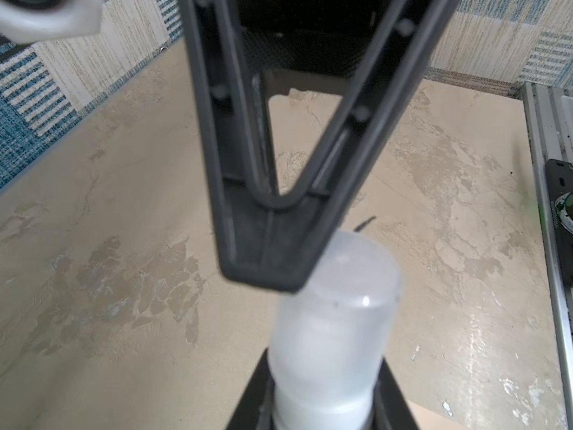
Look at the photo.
<question>Estimate how far from the lens the spot at pixel column 426, row 360 is.</question>
<answer>12.5 inches.</answer>
<question>The spot at pixel column 132, row 246 — depth?</question>
<answer>16.3 inches.</answer>
<question>Find the depth of the spot at pixel column 424, row 36.</question>
<answer>2.0 inches.</answer>
